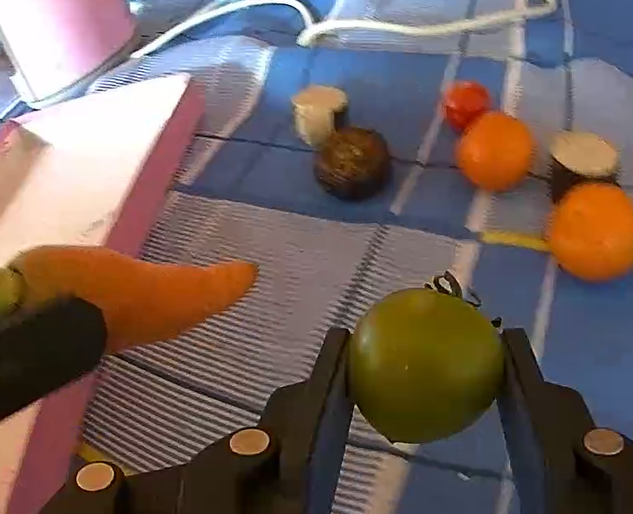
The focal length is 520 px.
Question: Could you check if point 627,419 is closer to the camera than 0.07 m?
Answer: No

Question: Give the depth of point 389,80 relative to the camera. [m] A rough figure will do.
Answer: 0.32

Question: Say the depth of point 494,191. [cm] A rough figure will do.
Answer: 24

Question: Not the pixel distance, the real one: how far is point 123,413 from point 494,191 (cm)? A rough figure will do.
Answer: 20

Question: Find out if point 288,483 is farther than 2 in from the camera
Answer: Yes

